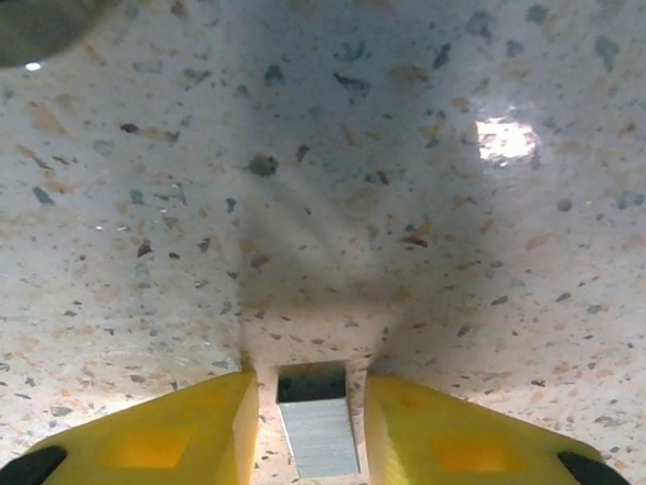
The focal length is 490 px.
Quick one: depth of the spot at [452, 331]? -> 3.3 inches.
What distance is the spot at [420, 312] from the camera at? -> 3.2 inches.
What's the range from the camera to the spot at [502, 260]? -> 2.9 inches.
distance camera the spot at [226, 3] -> 2.0 inches.
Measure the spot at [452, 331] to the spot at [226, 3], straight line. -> 2.4 inches.
